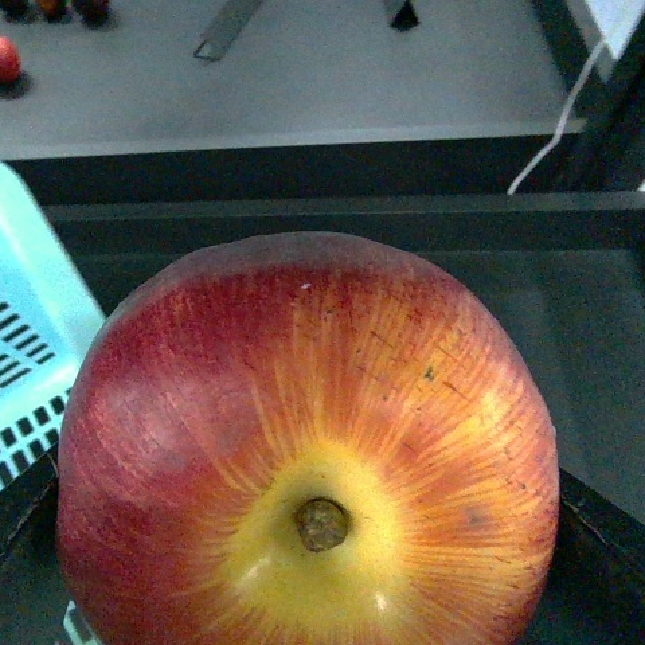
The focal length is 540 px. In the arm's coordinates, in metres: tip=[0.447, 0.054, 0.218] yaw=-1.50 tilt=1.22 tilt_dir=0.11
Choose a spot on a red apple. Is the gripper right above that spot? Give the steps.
Red apple: pixel (308, 445)
Going straight down, the gripper lands at: (289, 448)
Error right in the image ≈ 0.003 m
Error up in the image ≈ -0.017 m
Image right, in the arm's axes = (cos(yaw), sin(yaw)) = (cos(-1.50), sin(-1.50)) = (0.071, -0.997)
Image up, in the arm's axes = (-sin(yaw), cos(yaw)) = (0.997, 0.071)
Move = error right × image right + error up × image up = 0.003 × (0.071, -0.997) + (-0.017) × (0.997, 0.071) = (-0.017, -0.004) m
Goal = tip + move = (0.447, 0.054) + (-0.017, -0.004) = (0.430, 0.050) m
Distance to move = √((-0.017)² + (-0.004)²) = 0.017 m
Lined up (within 0.02 m)? 0.017 < 0.02, so yes
